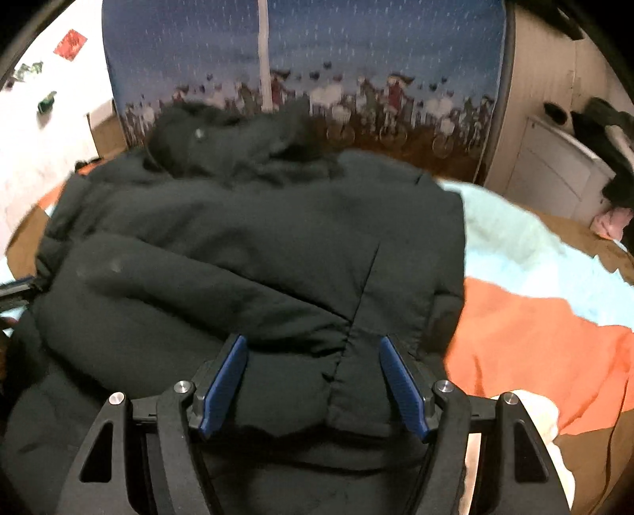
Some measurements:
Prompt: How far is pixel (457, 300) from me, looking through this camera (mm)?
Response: 141 millimetres

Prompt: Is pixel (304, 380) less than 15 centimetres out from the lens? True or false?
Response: true

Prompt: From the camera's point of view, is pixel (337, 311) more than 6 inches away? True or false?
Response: false

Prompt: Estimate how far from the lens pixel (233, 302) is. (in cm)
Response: 12 centimetres

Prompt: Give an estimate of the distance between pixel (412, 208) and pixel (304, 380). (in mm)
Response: 145 millimetres

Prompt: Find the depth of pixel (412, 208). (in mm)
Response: 173 millimetres

